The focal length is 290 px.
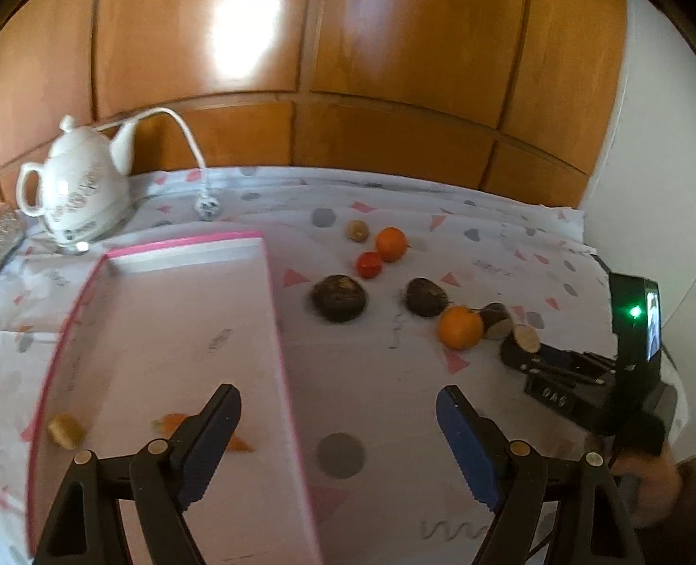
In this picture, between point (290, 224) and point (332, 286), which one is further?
point (290, 224)

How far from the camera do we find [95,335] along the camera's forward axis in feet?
0.59

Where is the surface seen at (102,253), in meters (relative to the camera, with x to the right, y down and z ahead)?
(-0.307, -0.046, 0.265)

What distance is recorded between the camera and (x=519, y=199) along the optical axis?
1.903 feet

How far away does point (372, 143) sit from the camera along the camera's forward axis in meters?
0.47

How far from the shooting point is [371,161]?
1.609 ft

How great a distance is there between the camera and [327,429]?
0.17 meters

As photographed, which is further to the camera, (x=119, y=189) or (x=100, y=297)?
(x=119, y=189)

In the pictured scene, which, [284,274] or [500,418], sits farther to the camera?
[284,274]

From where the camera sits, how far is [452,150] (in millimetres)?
494

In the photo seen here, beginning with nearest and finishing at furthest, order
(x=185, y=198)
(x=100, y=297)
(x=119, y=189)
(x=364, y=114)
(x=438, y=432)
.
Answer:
1. (x=438, y=432)
2. (x=100, y=297)
3. (x=119, y=189)
4. (x=185, y=198)
5. (x=364, y=114)

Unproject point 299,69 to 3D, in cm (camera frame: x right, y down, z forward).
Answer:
(-7.3, -34.2, 36.3)

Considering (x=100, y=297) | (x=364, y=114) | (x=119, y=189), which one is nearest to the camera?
(x=100, y=297)

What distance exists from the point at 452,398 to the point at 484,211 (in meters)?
0.49

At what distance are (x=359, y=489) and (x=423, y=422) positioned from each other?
0.07 meters

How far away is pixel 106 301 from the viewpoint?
21.3 cm

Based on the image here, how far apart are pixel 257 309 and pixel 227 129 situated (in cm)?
34.8

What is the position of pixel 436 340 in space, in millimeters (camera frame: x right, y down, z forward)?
(80, 51, 248)

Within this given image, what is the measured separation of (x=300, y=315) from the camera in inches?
9.58

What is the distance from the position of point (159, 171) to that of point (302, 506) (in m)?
0.52

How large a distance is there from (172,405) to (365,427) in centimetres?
13.4

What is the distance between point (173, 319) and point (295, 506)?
0.18m

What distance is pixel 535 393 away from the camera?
0.528ft
